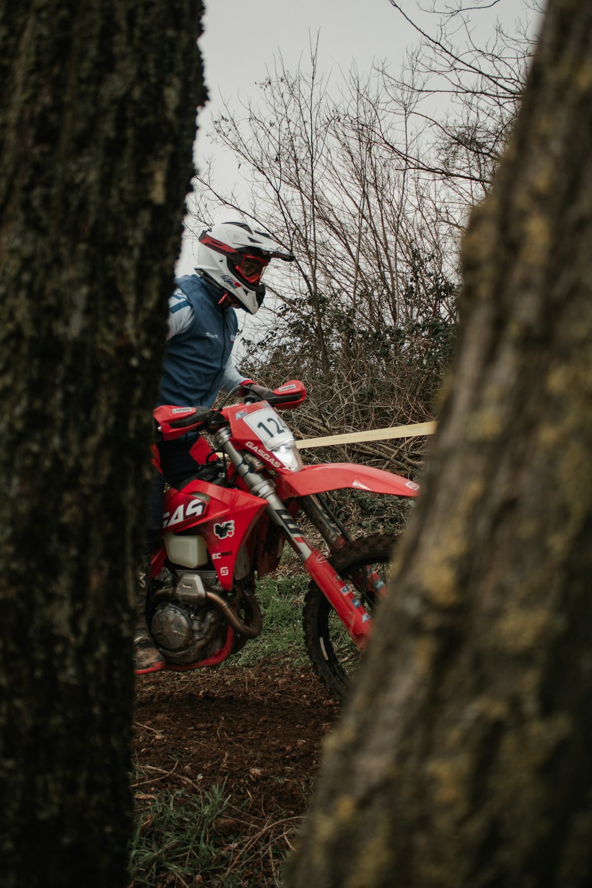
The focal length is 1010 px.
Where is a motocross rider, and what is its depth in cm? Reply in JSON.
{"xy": [205, 364], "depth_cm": 349.4}
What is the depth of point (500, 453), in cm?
145.6
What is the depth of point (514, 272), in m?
1.464
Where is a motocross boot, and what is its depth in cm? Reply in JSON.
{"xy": [144, 637], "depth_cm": 304.5}
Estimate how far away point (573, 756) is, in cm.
144.6
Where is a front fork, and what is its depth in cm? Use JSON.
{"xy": [302, 548], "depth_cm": 291.7}
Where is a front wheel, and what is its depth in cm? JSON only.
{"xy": [327, 623], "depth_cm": 305.7}
